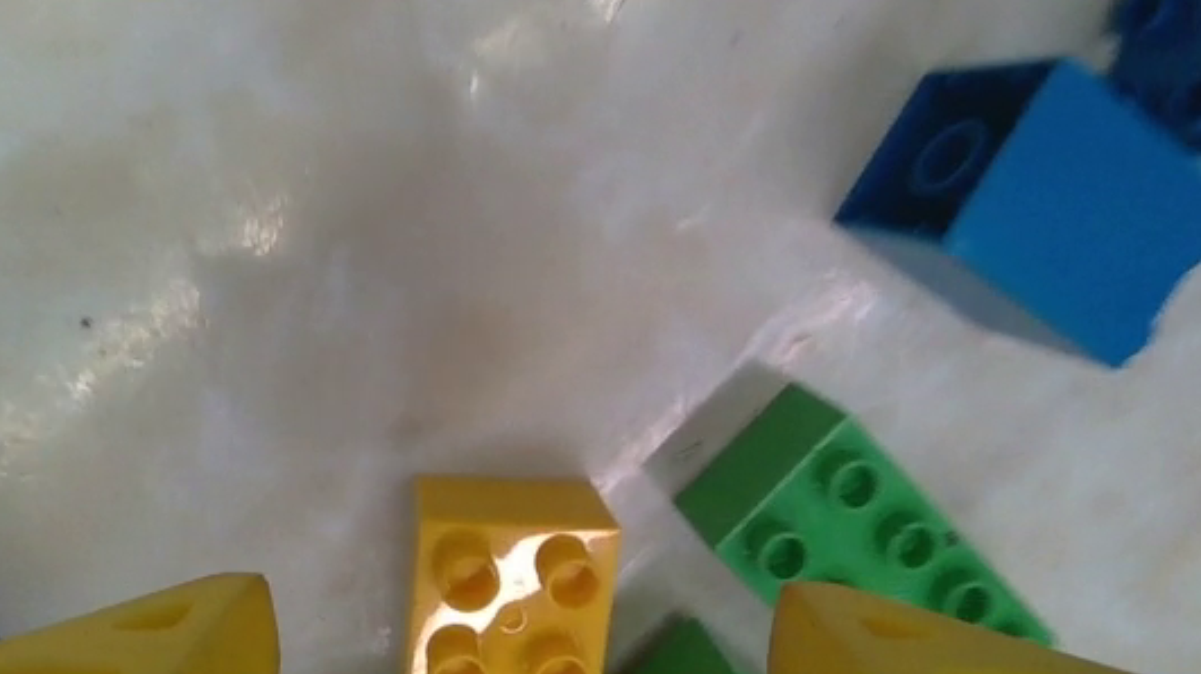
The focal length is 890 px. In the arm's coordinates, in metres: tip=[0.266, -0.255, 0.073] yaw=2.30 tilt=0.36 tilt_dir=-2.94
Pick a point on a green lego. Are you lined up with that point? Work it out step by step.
Green lego: pixel (799, 500)
Spot straight below the gripper: (457, 449)
Offset right in the picture ~ 0.053 m
Offset up in the picture ~ -0.006 m
Picture right, in the arm's axes = (cos(yaw), sin(yaw)) = (cos(2.30), sin(2.30)) = (-0.666, 0.746)
Picture up, in the arm's axes = (-sin(yaw), cos(yaw)) = (-0.746, -0.666)
Move = offset right * picture right + offset up * picture up = 0.053 * (-0.666, 0.746) + (-0.006) * (-0.746, -0.666) = (-0.031, 0.044) m
New position = tip + move = (0.266, -0.255) + (-0.031, 0.044) = (0.235, -0.211) m
Distance to move = sqrt((-0.031)**2 + 0.044**2) = 0.054 m
Lined up (within 0.02 m)? 0.054 >= 0.02, so no
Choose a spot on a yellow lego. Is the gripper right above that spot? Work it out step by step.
Yellow lego: pixel (514, 575)
Spot straight below the gripper: (457, 449)
Offset right in the picture ~ 0.007 m
Offset up in the picture ~ -0.015 m
Picture right, in the arm's axes = (cos(yaw), sin(yaw)) = (cos(2.30), sin(2.30)) = (-0.666, 0.746)
Picture up, in the arm's axes = (-sin(yaw), cos(yaw)) = (-0.746, -0.666)
Move = offset right * picture right + offset up * picture up = 0.007 * (-0.666, 0.746) + (-0.015) * (-0.746, -0.666) = (0.007, 0.015) m
New position = tip + move = (0.266, -0.255) + (0.007, 0.015) = (0.273, -0.240) m
Distance to move = sqrt(0.007**2 + 0.015**2) = 0.017 m
Lined up (within 0.02 m)? 0.017 < 0.02, so yes
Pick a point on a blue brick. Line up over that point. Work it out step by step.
Blue brick: pixel (1021, 191)
Spot straight below the gripper: (457, 449)
Offset right in the picture ~ 0.078 m
Offset up in the picture ~ 0.045 m
Picture right, in the arm's axes = (cos(yaw), sin(yaw)) = (cos(2.30), sin(2.30)) = (-0.666, 0.746)
Picture up, in the arm's axes = (-sin(yaw), cos(yaw)) = (-0.746, -0.666)
Move = offset right * picture right + offset up * picture up = 0.078 * (-0.666, 0.746) + 0.045 * (-0.746, -0.666) = (-0.086, 0.028) m
New position = tip + move = (0.266, -0.255) + (-0.086, 0.028) = (0.180, -0.227) m
Distance to move = sqrt((-0.086)**2 + 0.028**2) = 0.090 m
Lined up to begin with (within 0.02 m)? 0.090 >= 0.02, so no
